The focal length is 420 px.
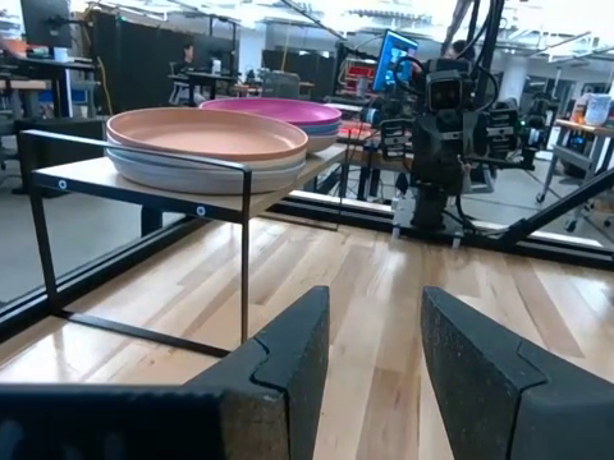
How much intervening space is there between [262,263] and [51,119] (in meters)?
3.823

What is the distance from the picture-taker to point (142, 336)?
1.340 ft

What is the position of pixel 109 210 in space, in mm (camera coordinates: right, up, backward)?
(-1540, 155, -3379)

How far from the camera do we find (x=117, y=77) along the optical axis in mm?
4998

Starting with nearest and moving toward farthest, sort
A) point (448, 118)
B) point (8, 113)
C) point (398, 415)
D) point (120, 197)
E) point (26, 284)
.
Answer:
point (398, 415)
point (120, 197)
point (448, 118)
point (26, 284)
point (8, 113)

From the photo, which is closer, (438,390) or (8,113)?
(438,390)

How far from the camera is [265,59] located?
4419mm

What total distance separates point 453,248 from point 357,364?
0.392 m

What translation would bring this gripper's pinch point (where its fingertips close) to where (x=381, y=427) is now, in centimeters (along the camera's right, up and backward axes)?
(3.9, -13.4, -20.8)

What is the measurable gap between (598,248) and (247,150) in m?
0.669

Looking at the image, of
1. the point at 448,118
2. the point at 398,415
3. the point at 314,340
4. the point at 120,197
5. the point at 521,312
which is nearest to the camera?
the point at 314,340

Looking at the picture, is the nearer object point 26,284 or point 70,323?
point 70,323

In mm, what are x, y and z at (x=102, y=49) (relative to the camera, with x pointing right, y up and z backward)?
(-2316, 2067, -4923)

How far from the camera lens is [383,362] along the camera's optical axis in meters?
0.395

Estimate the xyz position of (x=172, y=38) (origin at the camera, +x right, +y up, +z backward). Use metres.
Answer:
(-1.507, 2.153, -4.796)

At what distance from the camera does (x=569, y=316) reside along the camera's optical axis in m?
0.503

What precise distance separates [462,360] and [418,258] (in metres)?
0.599

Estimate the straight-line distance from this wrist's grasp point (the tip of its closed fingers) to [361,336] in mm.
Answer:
341

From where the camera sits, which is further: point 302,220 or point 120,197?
point 302,220

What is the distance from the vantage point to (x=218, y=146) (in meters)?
0.433

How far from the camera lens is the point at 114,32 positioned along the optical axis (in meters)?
4.883

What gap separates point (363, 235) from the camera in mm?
733

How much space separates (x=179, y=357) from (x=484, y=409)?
35.7 centimetres

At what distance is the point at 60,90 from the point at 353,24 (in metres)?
2.787

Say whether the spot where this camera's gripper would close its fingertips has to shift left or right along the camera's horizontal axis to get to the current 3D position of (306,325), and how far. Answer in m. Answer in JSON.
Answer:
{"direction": "left", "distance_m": 0.020}

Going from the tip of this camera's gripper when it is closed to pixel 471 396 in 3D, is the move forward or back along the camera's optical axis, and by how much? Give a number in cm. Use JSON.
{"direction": "back", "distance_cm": 3.5}

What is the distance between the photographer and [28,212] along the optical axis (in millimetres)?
3172
